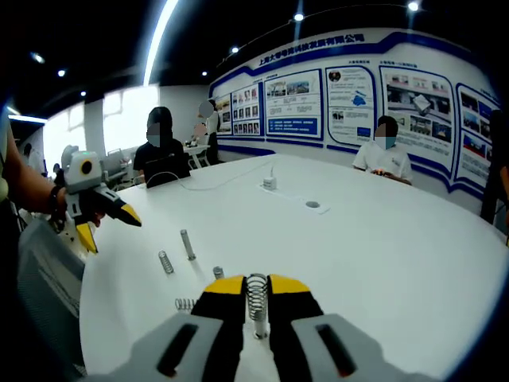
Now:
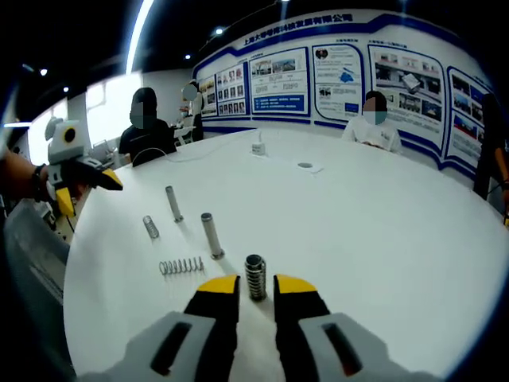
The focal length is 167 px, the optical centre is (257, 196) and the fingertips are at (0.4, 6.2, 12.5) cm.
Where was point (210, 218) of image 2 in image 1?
[221, 272]
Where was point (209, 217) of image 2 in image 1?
[220, 271]
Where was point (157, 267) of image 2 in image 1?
[173, 303]
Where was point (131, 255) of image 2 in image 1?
[147, 286]
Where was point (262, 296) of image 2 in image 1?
[264, 334]
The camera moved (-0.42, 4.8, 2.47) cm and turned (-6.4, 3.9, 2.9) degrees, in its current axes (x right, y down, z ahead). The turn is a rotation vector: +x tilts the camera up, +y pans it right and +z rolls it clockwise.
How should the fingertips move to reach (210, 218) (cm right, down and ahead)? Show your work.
Same point in image 1: (221, 272)
Lens distortion: too large to triangulate
Depth ≈ 15.7 cm
Right of the camera = (x - centre x) · depth / focal length = (210 - 257) · 15.7 / 167 = -4.4 cm
Down from the camera = (y - centre y) · depth / focal length = (218 - 196) · 15.7 / 167 = 2.1 cm
Offset = (right, down, depth) - fingertips = (-4.4, 2.1, 15.7) - (0.4, 6.2, 12.5) = (-4.8, -4.1, 3.2) cm
Would closing now pinch that exact spot? no
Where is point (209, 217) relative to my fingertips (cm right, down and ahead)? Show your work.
Same point in image 1: (220, 271)
Lens distortion: too large to triangulate
Depth ≈ 15.6 cm
Right of the camera = (x - centre x) · depth / focal length = (209 - 257) · 15.6 / 167 = -4.5 cm
Down from the camera = (y - centre y) · depth / focal length = (217 - 196) · 15.6 / 167 = 2.0 cm
Offset = (right, down, depth) - fingertips = (-4.5, 2.0, 15.6) - (0.4, 6.2, 12.5) = (-4.9, -4.2, 3.1) cm
Would closing now pinch that exact spot? no
